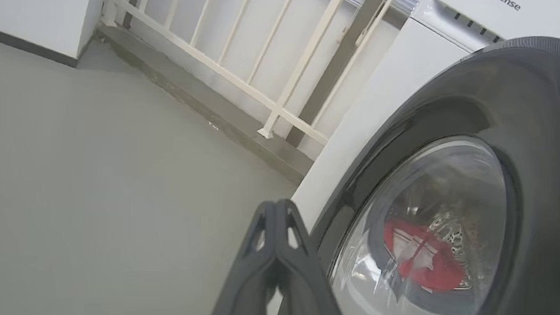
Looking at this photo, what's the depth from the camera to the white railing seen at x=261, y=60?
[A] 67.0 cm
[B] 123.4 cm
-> B
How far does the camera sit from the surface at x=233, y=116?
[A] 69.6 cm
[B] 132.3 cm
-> B
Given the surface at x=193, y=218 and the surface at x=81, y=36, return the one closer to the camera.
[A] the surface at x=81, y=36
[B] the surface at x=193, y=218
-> B
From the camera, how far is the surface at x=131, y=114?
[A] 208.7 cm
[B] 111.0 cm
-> B
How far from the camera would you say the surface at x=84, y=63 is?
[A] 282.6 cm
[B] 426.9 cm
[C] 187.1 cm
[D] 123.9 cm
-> D
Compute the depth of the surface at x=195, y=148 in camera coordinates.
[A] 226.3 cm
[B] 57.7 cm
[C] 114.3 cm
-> C
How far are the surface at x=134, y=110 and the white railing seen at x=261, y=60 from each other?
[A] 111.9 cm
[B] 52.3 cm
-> B
